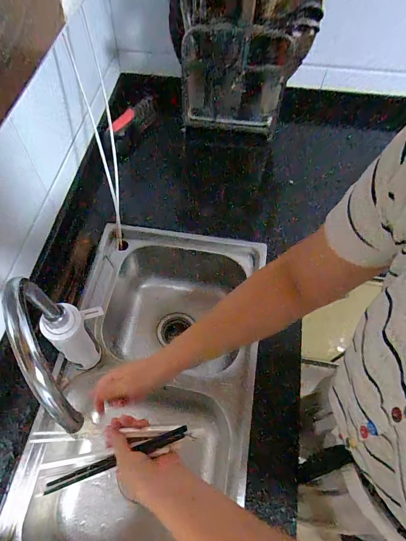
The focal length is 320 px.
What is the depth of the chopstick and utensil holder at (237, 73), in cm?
80.0
